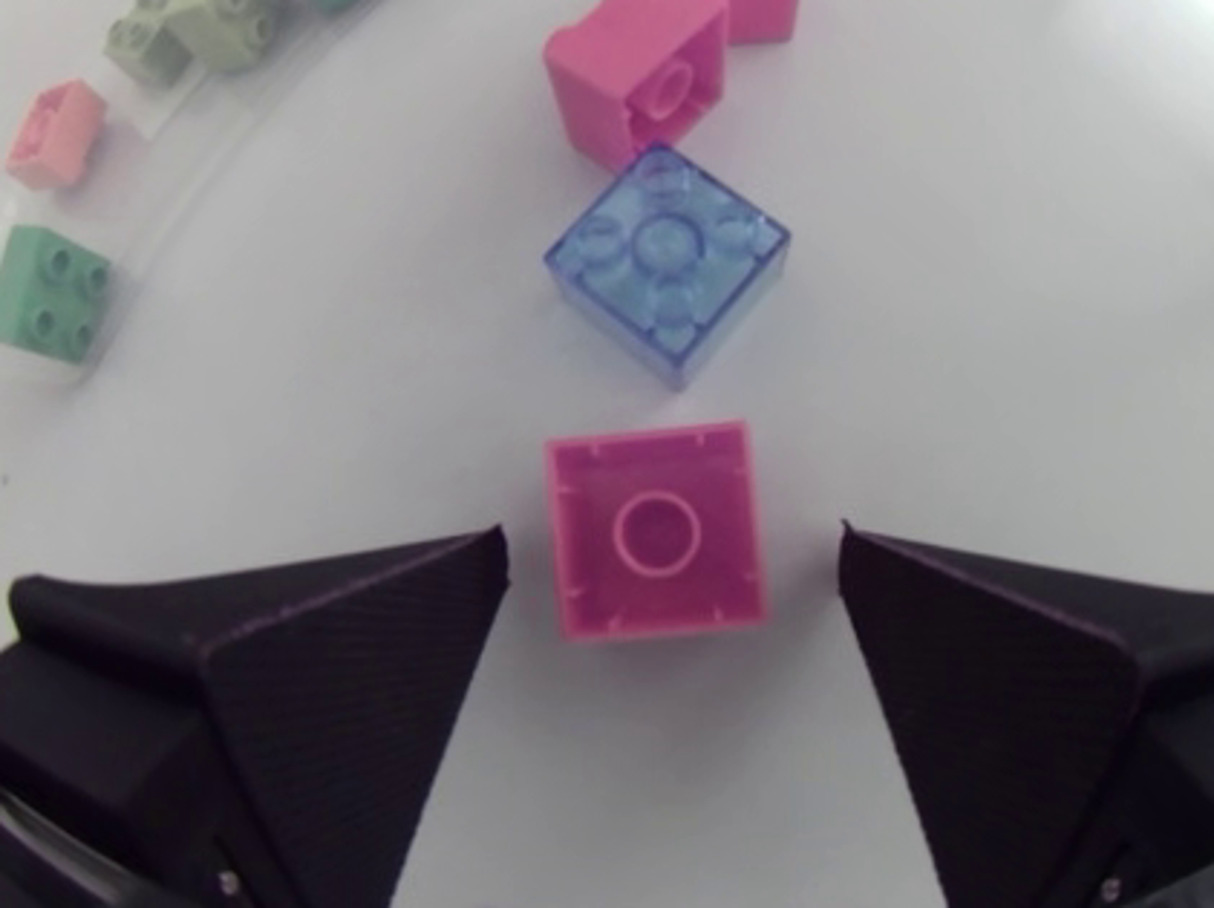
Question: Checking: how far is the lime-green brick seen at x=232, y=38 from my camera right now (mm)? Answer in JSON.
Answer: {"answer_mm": 138}

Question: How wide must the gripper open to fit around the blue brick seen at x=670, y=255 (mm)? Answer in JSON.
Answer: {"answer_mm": 32}

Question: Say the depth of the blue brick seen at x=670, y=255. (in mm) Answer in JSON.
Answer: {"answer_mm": 110}

